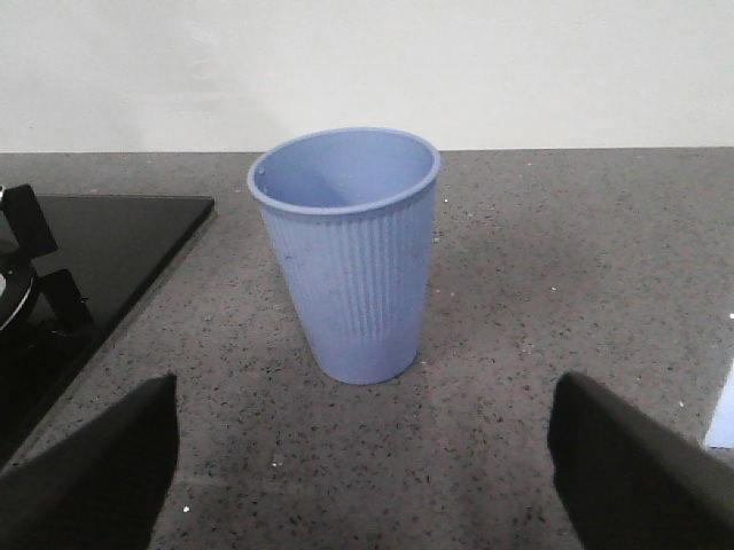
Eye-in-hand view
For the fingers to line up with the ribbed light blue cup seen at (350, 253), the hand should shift seven millimetres left.
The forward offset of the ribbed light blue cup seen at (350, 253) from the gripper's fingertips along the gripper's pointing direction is one hundred four millimetres.
